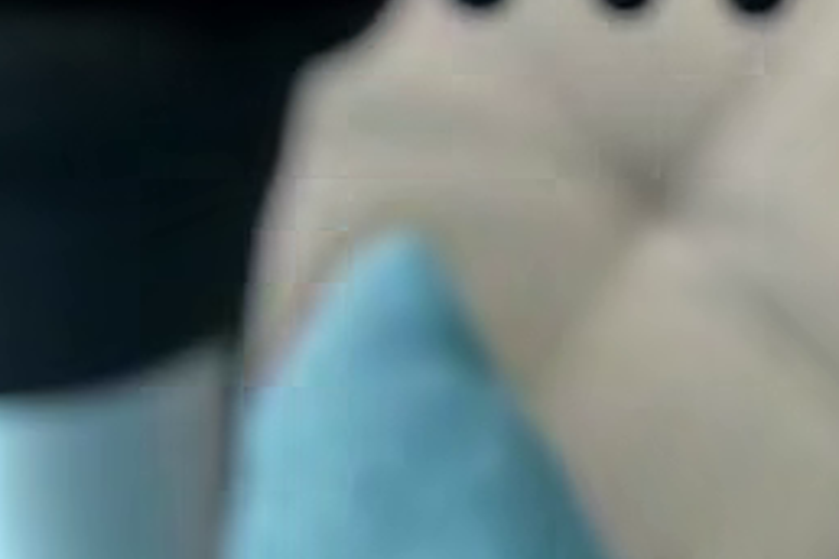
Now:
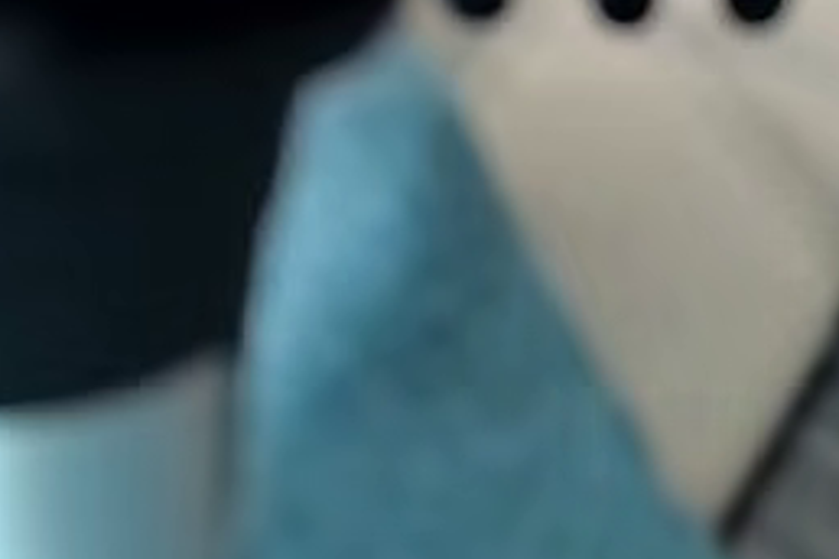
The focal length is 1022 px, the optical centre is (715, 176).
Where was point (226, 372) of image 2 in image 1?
on the gripper
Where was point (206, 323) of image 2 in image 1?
on the gripper
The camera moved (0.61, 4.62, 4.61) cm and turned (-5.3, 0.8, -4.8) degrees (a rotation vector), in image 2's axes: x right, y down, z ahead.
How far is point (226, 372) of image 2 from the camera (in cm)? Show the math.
Same point in image 1: it moves with the camera, so can't triangulate
Depth by eye ≈ 9.9 cm
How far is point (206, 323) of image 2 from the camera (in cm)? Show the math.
Same point in image 1: it moves with the camera, so can't triangulate
Depth by eye ≈ 8.6 cm
